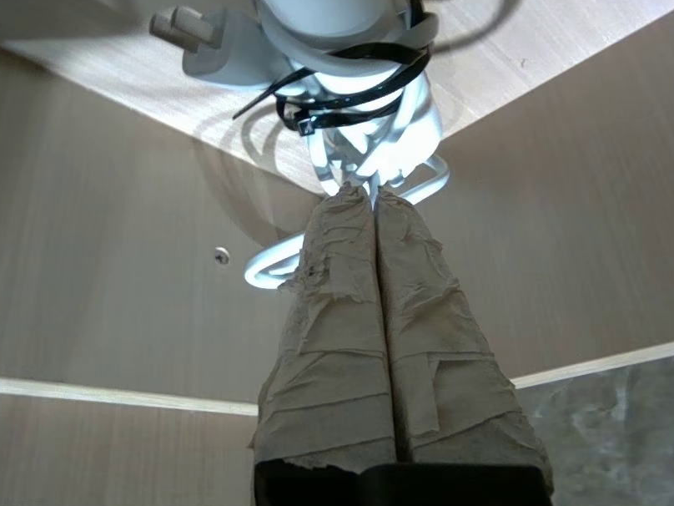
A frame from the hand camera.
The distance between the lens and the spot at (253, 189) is 26.6 cm.
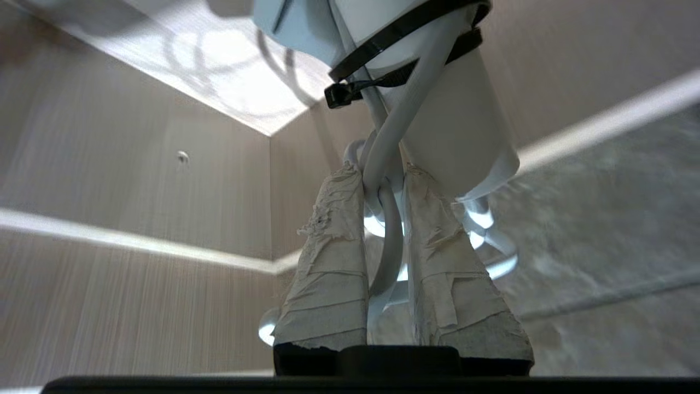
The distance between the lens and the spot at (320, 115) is 28.2 cm.
